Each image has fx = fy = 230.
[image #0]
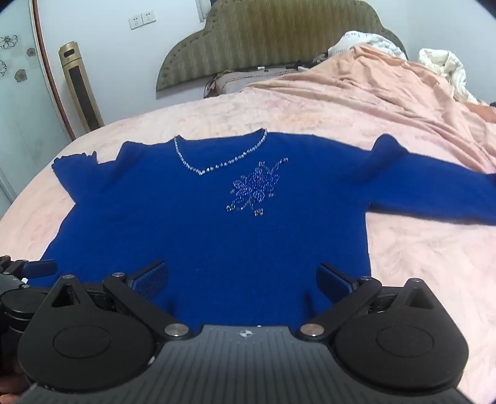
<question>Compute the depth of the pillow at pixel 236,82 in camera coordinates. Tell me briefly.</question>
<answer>About 993mm from the camera.</answer>
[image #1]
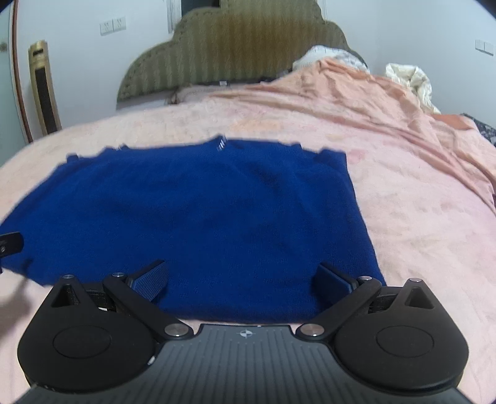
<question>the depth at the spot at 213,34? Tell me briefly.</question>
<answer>It's about 1146mm away.</answer>
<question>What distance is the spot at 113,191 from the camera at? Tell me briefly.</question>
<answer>It's about 219mm away.</answer>
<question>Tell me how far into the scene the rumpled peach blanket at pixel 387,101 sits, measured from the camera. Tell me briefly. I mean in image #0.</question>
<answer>The camera is 426mm from the rumpled peach blanket at pixel 387,101.</answer>
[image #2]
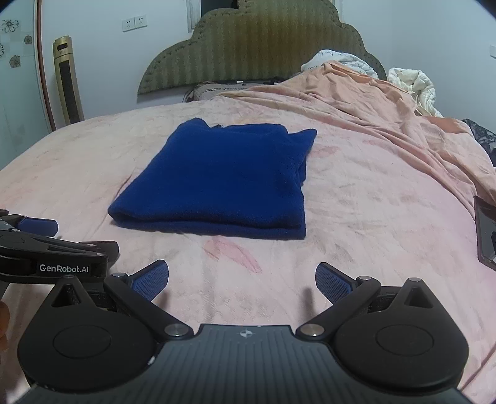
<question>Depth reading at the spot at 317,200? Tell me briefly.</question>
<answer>Estimated at 252mm.</answer>
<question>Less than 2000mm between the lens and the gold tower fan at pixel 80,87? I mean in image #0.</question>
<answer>yes</answer>
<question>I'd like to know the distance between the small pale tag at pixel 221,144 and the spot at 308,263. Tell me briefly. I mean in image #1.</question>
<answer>It's about 243mm.</answer>
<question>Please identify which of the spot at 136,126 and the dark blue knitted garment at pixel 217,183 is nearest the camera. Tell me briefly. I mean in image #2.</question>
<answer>The dark blue knitted garment at pixel 217,183 is closer.</answer>
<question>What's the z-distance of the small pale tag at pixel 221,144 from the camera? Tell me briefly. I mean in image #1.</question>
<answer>It's about 337mm away.</answer>
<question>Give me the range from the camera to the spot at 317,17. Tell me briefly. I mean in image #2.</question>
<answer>Its depth is about 1220mm.</answer>
